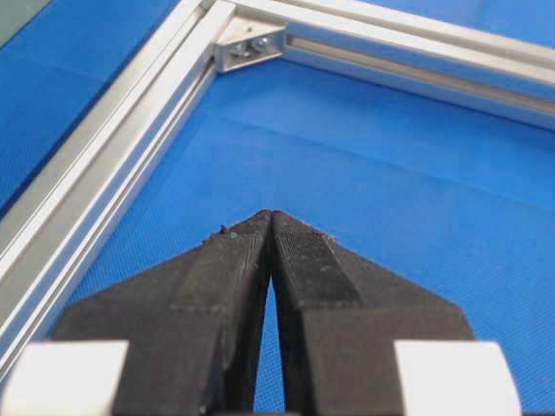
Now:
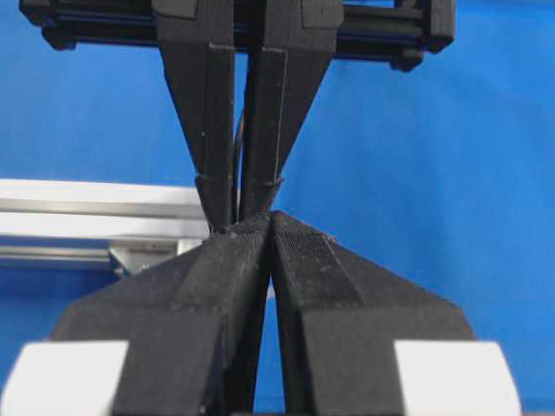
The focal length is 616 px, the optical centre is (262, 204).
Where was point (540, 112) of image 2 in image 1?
out of view
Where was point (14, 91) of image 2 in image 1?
[494, 0]
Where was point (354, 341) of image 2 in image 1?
on the gripper
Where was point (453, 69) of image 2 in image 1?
out of view
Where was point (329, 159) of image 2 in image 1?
out of view
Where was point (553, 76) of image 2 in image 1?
out of view
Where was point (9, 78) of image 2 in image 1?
out of view
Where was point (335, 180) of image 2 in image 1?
out of view
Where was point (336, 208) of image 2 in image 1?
out of view
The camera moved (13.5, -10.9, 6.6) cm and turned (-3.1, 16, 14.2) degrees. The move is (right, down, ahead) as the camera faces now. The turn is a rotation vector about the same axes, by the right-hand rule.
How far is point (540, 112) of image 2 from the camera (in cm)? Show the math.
Same point in image 1: out of view, so can't triangulate
Estimated depth ≈ 37.3 cm
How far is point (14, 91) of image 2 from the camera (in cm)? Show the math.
Same point in image 1: (494, 0)
Lens distortion: small
Without the rotation = (494, 0) rotated by (3.1, -16, -14.2) degrees = (258, -55)
Shift in x = 258 − 14 = 244 px
Pixels from centre = 258 − 262 = -4 px
Depth = (focal length × move right − pixels from centre × move ahead) / shift = (616 × 13.5 − (-4) × 6.6) / 244 = (8316 − (-26.4)) / 244 = 8342.4 / 244 = 34.2 cm
